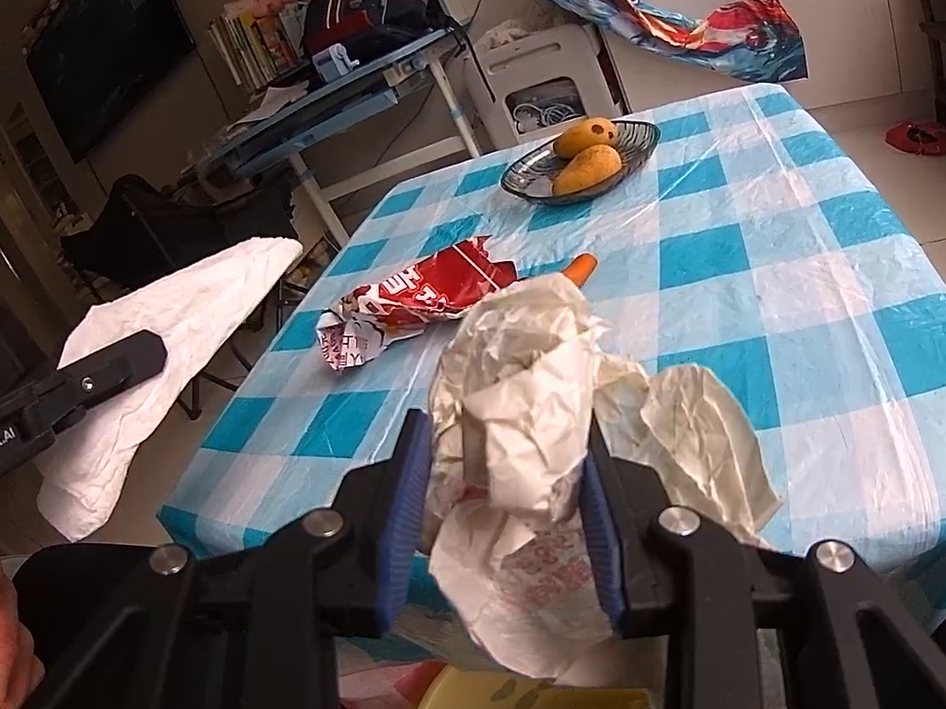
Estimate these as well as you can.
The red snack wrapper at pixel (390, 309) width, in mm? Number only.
40
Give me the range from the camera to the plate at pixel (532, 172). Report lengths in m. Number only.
0.488
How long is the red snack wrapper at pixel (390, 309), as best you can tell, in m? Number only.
0.129
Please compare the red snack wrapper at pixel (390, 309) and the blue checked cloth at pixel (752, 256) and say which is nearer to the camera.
blue checked cloth
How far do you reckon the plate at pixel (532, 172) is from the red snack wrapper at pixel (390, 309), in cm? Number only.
22.6
